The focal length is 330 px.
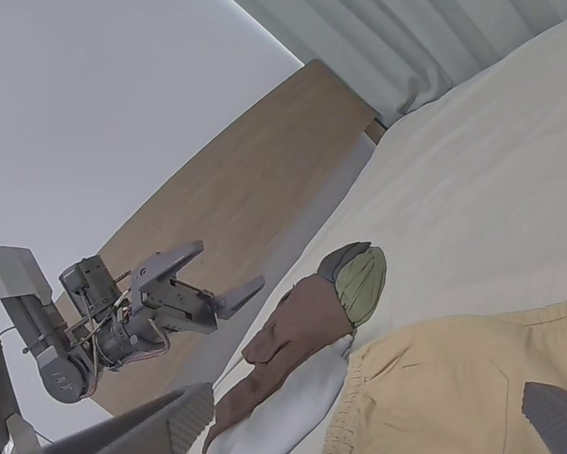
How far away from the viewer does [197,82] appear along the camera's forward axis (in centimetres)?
125.4

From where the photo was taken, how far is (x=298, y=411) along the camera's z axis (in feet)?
1.519

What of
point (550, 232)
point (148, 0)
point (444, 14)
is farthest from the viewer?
point (148, 0)

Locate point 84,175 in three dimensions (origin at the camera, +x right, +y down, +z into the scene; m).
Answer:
(-0.651, -0.159, 1.037)

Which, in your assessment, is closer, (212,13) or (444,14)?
(444,14)

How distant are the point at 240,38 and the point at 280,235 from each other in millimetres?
898

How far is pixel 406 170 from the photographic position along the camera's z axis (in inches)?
33.48

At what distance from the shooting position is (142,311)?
0.337 metres

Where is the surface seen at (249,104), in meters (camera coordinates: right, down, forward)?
(-0.145, -0.480, 1.309)

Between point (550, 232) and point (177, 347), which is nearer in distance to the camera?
point (550, 232)

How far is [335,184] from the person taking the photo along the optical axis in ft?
4.187

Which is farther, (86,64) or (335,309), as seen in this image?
(86,64)

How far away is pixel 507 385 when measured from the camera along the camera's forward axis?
0.206 meters

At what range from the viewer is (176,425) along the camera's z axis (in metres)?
0.081

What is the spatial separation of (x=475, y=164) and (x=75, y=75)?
1.317 metres

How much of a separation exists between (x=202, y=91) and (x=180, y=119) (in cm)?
15.3

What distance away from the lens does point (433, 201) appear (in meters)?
0.606

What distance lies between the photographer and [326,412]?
0.445 meters

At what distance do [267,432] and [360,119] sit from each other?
1259 millimetres

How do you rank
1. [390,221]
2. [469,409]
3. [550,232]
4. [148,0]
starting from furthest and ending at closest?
1. [148,0]
2. [390,221]
3. [550,232]
4. [469,409]

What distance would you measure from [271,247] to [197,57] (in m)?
0.818

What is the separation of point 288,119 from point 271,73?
28.0 centimetres

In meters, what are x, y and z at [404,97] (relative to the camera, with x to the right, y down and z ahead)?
(0.476, -0.534, 1.253)
